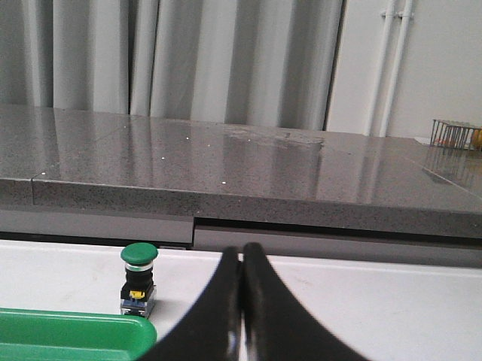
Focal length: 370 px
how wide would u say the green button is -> 37 mm
